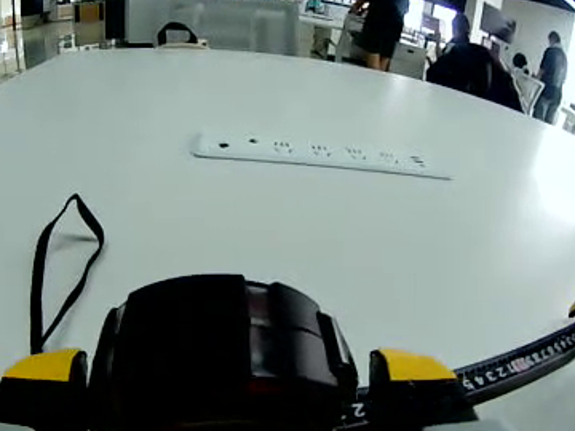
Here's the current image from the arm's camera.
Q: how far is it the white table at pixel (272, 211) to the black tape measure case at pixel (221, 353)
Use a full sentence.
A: The black tape measure case at pixel (221, 353) lies at a distance from the white table at pixel (272, 211) of about 19.1 centimetres.
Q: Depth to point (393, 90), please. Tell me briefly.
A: The depth of point (393, 90) is 69.5 centimetres.
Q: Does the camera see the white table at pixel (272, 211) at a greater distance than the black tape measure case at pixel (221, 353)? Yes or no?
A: Yes.
